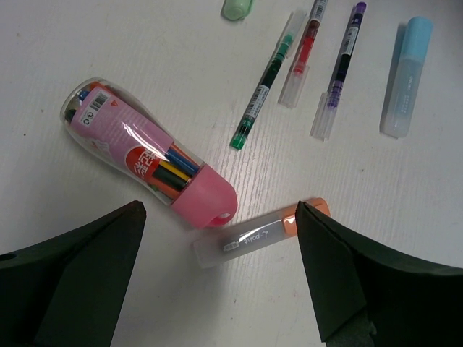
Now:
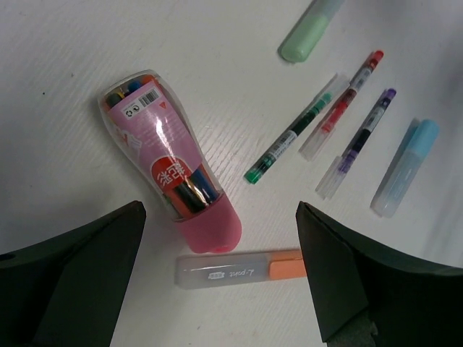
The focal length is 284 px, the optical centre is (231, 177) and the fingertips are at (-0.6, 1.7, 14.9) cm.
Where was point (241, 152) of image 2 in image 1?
[219, 124]
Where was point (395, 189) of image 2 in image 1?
[400, 103]
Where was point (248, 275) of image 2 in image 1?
[264, 237]
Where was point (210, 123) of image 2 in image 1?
[179, 108]
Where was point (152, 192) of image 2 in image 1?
[140, 185]
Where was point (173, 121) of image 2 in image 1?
[129, 114]
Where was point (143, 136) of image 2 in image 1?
[106, 137]
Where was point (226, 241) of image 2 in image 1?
[222, 210]
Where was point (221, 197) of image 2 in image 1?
[202, 169]
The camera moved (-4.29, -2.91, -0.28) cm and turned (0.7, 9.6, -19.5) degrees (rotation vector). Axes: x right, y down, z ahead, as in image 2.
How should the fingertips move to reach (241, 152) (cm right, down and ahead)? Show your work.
Same point in image 1: (219, 124)
Lens distortion: small
Without the rotation = (219, 124) rotated by (-0.7, -9.6, 19.5) degrees = (190, 118)
Parallax in x = 190 - 241 = -51 px
Pixels from centre = 190 - 231 = -41 px
Depth = (focal length * move right - pixels from centre * move ahead) / parallax = (284 * (-4.29) - (-41) * (-0.28)) / (-51) = (-1218.36 - 11.48) / (-51) = -1229.84 / (-51) = 24.1 cm
Right of the camera = (x - centre x) * depth / focal length = (241 - 231) * 24.1 / 284 = 0.8 cm
Down from the camera = (y - centre y) * depth / focal length = (152 - 177) * 24.1 / 284 = -2.1 cm
From the fingertips = (right, down, depth) - fingertips = (0.8, -2.1, 24.1) - (-0.6, 1.7, 14.9) = (1.4, -3.8, 9.2) cm
Between the fingers? no
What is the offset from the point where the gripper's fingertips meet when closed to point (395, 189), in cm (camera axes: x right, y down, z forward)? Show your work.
Same point in image 1: (400, 103)
Lens distortion: small
Without the rotation = (400, 103) rotated by (-0.7, -9.6, 19.5) degrees = (354, 160)
Parallax in x = 354 - 395 = -41 px
Pixels from centre = 354 - 231 = 123 px
Depth = (focal length * move right - pixels from centre * move ahead) / parallax = (284 * (-4.29) - 123 * (-0.28)) / (-41) = (-1218.36 - (-34.44)) / (-41) = -1183.92 / (-41) = 28.9 cm
Right of the camera ≈ 16.8 cm
Down from the camera ≈ 1.2 cm
From the fingertips = (right, down, depth) - fingertips = (16.8, 1.2, 28.9) - (-0.6, 1.7, 14.9) = (17.4, -0.5, 14.0) cm
Between the fingers? no
